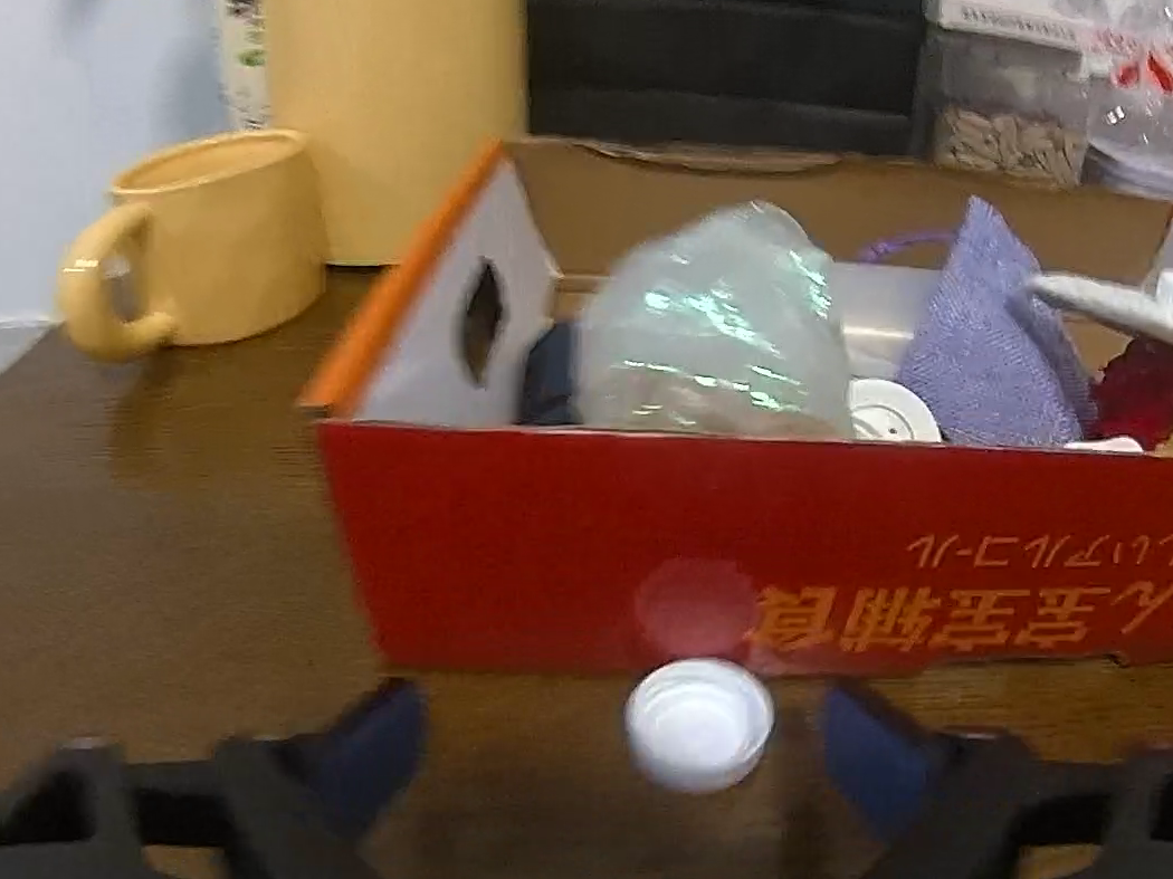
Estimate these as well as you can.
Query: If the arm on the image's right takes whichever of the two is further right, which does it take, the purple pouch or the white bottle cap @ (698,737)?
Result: The purple pouch
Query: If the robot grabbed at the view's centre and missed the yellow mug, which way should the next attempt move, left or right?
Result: Left
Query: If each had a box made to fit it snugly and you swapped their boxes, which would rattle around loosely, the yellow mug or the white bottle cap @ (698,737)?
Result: The white bottle cap
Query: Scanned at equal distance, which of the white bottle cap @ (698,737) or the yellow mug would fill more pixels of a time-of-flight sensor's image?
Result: The yellow mug
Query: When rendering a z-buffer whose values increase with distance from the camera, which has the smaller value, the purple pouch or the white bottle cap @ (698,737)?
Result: The white bottle cap
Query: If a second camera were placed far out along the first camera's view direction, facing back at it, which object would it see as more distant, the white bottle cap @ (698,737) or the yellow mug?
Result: The white bottle cap
